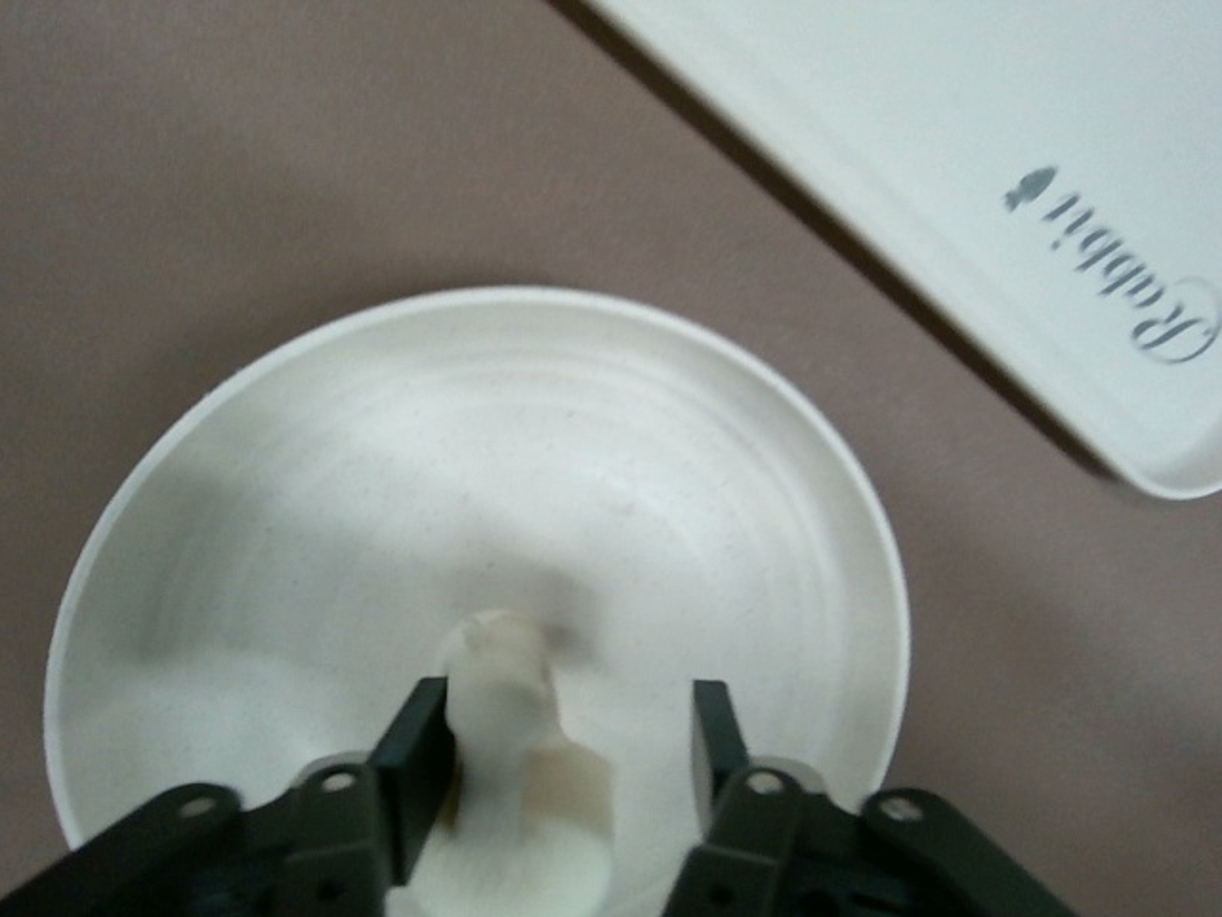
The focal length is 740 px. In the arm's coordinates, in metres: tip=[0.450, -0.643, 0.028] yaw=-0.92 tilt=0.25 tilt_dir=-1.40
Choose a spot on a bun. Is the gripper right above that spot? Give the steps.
Bun: at (499, 725)
Where the gripper would land: (570, 746)
Gap right in the picture ~ -0.016 m
Gap up in the picture ~ 0.019 m
Picture right, in the arm's axes = (cos(yaw), sin(yaw)) = (cos(-0.92), sin(-0.92)) = (0.606, -0.796)
Picture up, in the arm's axes = (-sin(yaw), cos(yaw)) = (0.796, 0.606)
Move = gap right * picture right + gap up * picture up = -0.016 * (0.606, -0.796) + 0.019 * (0.796, 0.606) = (0.005, 0.024) m
New position = tip + move = (0.450, -0.643) + (0.005, 0.024) = (0.455, -0.619) m
Distance to move = sqrt(0.005**2 + 0.024**2) = 0.025 m
Lined up (within 0.02 m)? 0.025 >= 0.02, so no
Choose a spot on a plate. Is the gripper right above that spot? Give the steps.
Plate: at (573, 442)
Where the gripper would land: (570, 746)
Gap right in the picture ~ 0.006 m
Gap up in the picture ~ 0.064 m
Picture right, in the arm's axes = (cos(yaw), sin(yaw)) = (cos(-0.92), sin(-0.92)) = (0.606, -0.796)
Picture up, in the arm's axes = (-sin(yaw), cos(yaw)) = (0.796, 0.606)
Move = gap right * picture right + gap up * picture up = 0.006 * (0.606, -0.796) + 0.064 * (0.796, 0.606) = (0.055, 0.034) m
New position = tip + move = (0.450, -0.643) + (0.055, 0.034) = (0.505, -0.609) m
Distance to move = sqrt(0.055**2 + 0.034**2) = 0.065 m
Lined up (within 0.02 m)? 0.065 >= 0.02, so no
